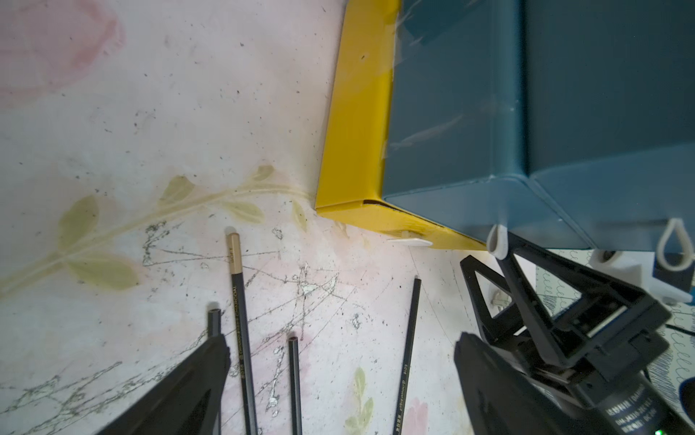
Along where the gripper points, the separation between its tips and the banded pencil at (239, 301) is 5.9 cm.
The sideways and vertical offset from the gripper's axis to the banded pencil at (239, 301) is 6.9 cm to the left and 3.6 cm down.
